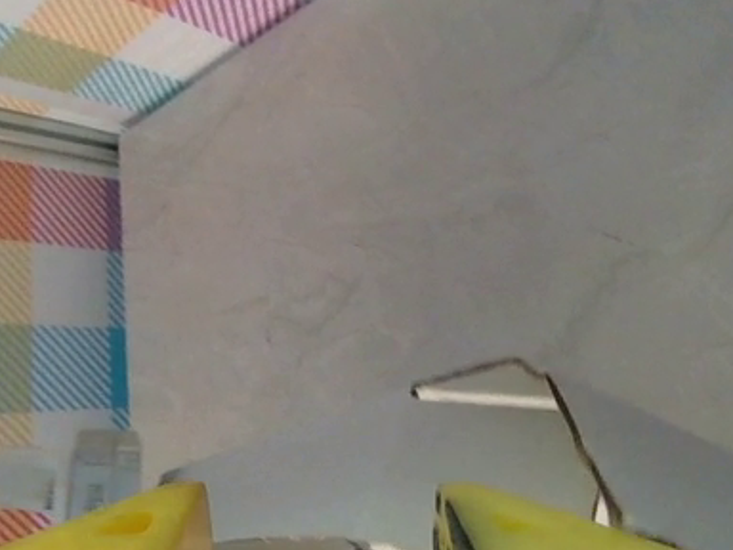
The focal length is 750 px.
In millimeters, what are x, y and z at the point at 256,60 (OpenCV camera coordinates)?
(-96, -187, 640)

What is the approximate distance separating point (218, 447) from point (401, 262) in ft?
0.813

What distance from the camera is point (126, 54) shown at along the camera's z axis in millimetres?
663

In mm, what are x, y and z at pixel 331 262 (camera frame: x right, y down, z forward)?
(-27, -10, 560)

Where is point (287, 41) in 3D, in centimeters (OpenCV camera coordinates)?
(-6.6, -19.5, 61.5)

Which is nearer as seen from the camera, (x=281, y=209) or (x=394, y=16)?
(x=394, y=16)

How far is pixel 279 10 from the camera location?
0.622m

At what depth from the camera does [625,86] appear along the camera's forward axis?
0.416m

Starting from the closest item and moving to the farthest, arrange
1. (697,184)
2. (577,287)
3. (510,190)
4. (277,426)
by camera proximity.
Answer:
1. (697,184)
2. (577,287)
3. (510,190)
4. (277,426)

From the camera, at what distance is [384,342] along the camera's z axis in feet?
1.704

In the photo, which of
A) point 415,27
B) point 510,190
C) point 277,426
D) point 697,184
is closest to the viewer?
point 697,184

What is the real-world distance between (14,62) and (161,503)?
0.677 meters

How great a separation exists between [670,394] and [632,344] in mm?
31

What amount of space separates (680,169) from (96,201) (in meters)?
0.635

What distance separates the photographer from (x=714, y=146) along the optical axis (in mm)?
383

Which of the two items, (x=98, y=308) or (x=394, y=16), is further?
(x=98, y=308)

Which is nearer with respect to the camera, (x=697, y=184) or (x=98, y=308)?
(x=697, y=184)

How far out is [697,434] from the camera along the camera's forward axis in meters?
0.381

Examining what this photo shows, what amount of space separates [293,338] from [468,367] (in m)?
0.164

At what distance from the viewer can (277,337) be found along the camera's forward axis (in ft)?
1.952

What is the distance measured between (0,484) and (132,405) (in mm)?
472

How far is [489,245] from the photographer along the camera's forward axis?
1.535 ft

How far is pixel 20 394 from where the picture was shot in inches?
28.34
